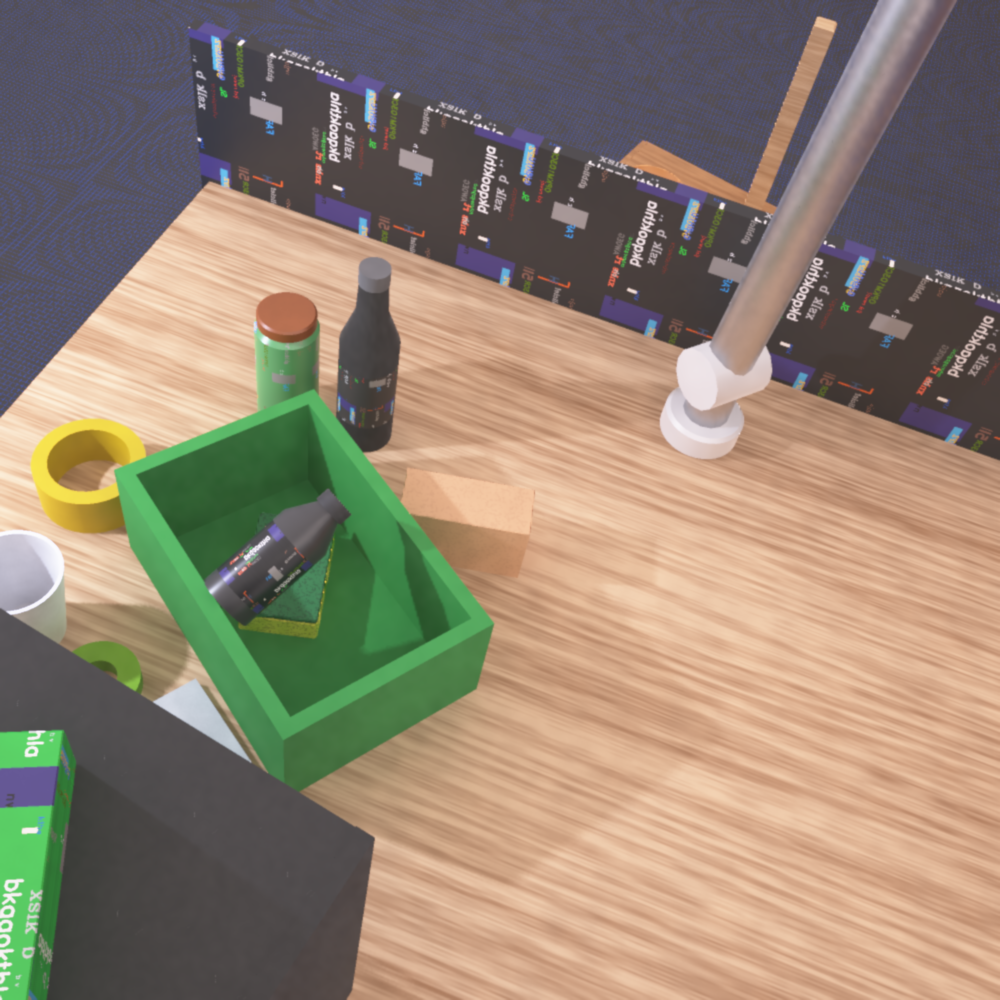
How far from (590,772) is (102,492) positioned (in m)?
0.522

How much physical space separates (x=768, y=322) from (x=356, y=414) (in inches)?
16.53

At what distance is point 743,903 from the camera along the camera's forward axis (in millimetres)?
952

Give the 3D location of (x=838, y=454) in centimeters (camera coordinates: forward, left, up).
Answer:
(128.2, -38.8, 5.2)

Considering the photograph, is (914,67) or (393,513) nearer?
(914,67)

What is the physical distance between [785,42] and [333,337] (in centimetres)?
285.1

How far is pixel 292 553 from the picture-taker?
921 millimetres

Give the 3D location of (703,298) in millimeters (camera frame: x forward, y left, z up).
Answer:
(1284, -234, 231)

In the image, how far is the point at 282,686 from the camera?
100.8cm

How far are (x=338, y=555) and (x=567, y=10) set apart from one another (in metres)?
2.905

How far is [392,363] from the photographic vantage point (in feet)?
3.585

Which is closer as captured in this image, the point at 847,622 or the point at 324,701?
the point at 324,701

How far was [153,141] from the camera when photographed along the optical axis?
2841 mm

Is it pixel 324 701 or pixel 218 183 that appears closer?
pixel 324 701

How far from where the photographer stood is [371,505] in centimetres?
102.9

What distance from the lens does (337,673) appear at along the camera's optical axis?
1024 millimetres

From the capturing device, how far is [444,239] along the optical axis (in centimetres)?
134.9
